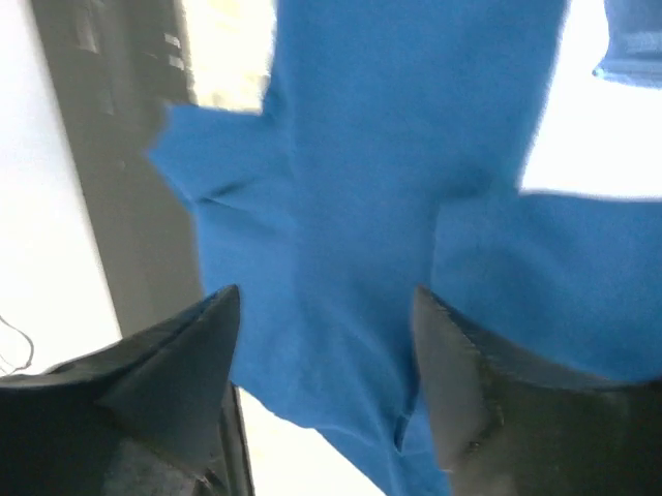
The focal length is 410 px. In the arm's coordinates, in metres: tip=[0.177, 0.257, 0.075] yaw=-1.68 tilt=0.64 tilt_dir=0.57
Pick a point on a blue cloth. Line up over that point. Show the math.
Blue cloth: pixel (368, 188)
Going straight down, the gripper lands at: (379, 243)
Error right in the image ≈ -0.006 m
Error up in the image ≈ 0.028 m
Image right, in the arm's axes = (cos(yaw), sin(yaw)) = (cos(-1.68), sin(-1.68)) = (-0.109, -0.994)
Image up, in the arm's axes = (-sin(yaw), cos(yaw)) = (0.994, -0.109)
Move = error right × image right + error up × image up = -0.006 × (-0.109, -0.994) + 0.028 × (0.994, -0.109) = (0.028, 0.003) m
Goal = tip + move = (0.177, 0.257) + (0.028, 0.003) = (0.205, 0.260) m
Distance to move = √(0.028² + 0.003²) = 0.028 m
Lined up to begin with (within 0.02 m)? 0.028 ≥ 0.02, so no
